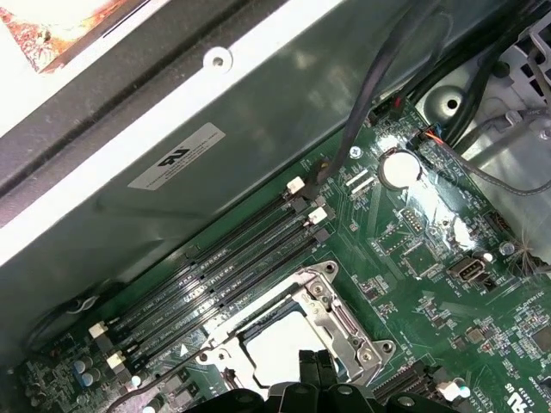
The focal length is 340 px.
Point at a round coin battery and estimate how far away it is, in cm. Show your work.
Pixel: (397, 168)
Edges: (379, 180), (419, 160)
Apparent size = √((419 - 379)² + (180 - 160)²) = 45 px
Actual size ≈ 2.4 cm
Distance from the camera = focal length × actual size / apparent size = 340 × 2.4 / 45 = 18.1 cm
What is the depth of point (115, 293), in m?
0.215
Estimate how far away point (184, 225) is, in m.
0.187
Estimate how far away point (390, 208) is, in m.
0.199
